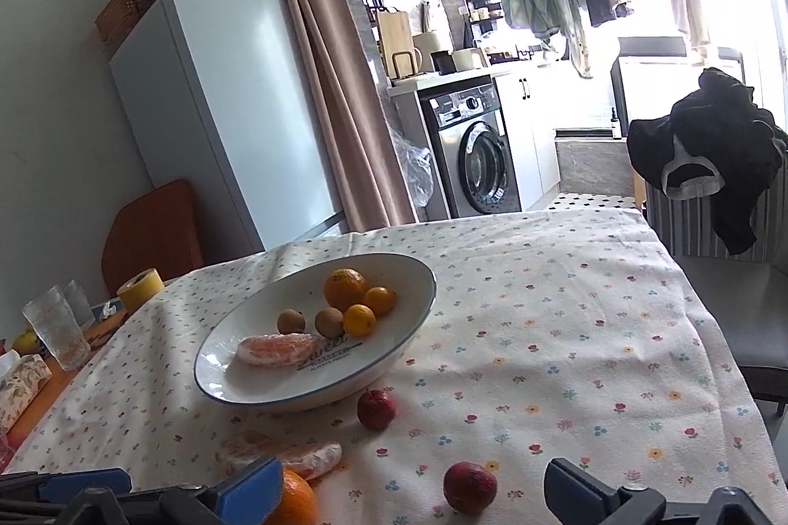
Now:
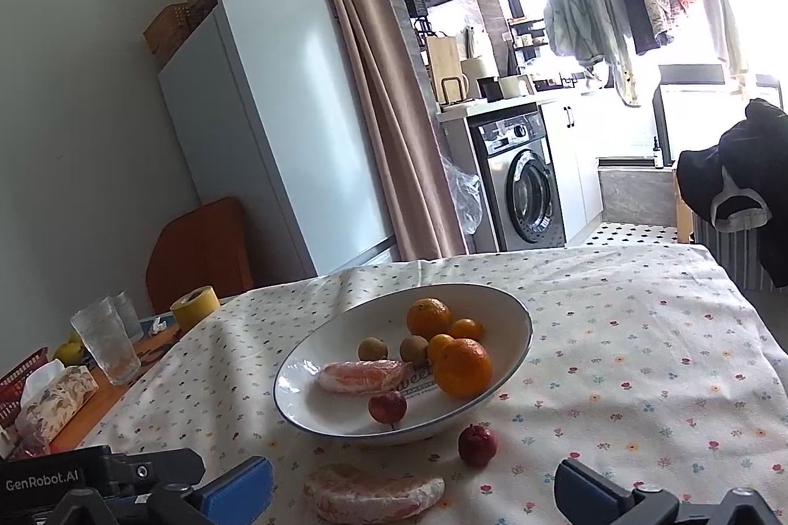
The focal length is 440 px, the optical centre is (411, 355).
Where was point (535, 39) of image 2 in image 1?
[492, 13]
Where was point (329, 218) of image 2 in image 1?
[276, 195]
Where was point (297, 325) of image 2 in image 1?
[231, 301]
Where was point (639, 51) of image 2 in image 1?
[594, 23]
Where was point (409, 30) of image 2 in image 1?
[359, 7]
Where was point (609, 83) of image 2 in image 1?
[565, 55]
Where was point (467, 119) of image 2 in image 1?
[418, 92]
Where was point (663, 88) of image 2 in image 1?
[622, 60]
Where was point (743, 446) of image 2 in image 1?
[653, 409]
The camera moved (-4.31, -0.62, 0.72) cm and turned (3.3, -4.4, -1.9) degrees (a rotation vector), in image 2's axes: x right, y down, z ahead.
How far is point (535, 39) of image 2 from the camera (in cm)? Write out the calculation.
Same point in image 1: (492, 13)
Lens distortion: too large to triangulate
Depth ≈ 213.7 cm
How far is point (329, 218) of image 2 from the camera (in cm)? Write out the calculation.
Same point in image 1: (276, 195)
Lens distortion: too large to triangulate
Depth ≈ 115.2 cm
